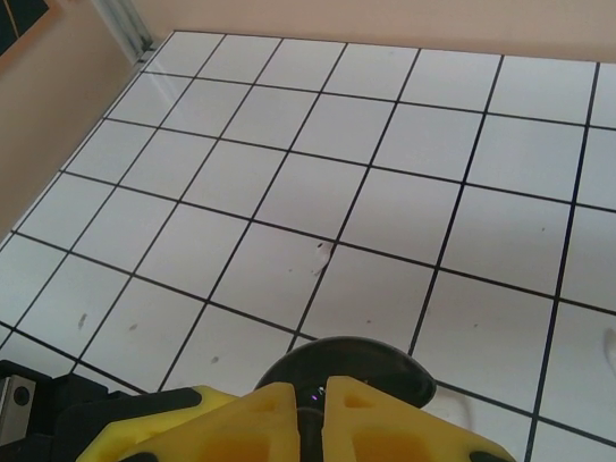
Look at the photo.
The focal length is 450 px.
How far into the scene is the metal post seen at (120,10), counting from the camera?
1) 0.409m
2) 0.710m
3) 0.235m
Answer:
2) 0.710m
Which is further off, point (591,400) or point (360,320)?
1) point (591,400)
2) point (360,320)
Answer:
2) point (360,320)
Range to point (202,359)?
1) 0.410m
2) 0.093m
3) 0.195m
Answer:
1) 0.410m
